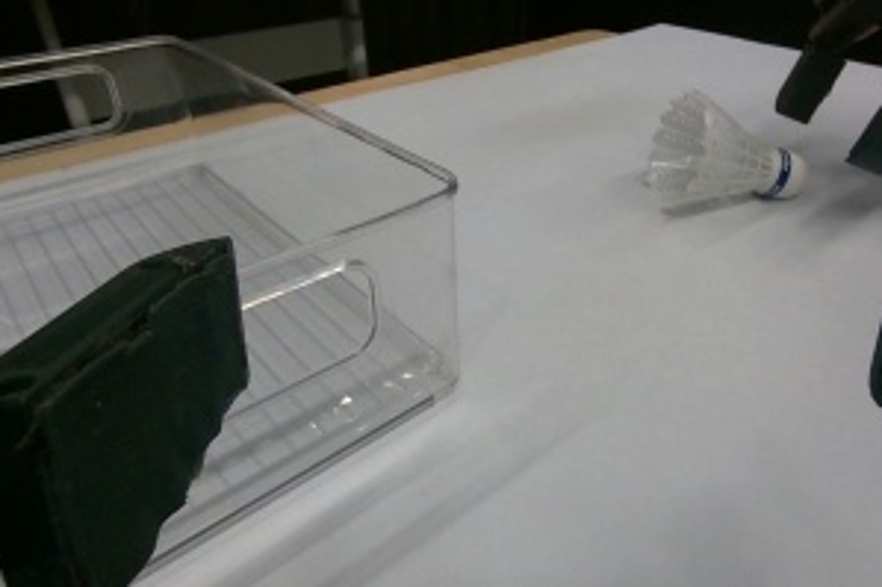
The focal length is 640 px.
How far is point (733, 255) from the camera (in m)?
0.301
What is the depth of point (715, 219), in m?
0.332
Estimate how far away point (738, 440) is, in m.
0.204
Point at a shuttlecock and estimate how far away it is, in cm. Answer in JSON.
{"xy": [712, 154], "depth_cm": 31.8}
